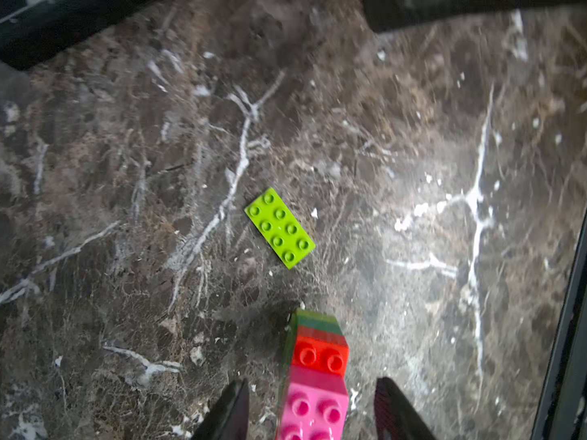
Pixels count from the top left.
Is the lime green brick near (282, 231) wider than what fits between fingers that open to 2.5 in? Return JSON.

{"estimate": false}

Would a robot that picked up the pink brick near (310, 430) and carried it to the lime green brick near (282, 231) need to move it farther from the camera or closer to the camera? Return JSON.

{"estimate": "farther"}

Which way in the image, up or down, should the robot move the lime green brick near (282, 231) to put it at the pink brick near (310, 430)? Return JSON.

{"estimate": "down"}

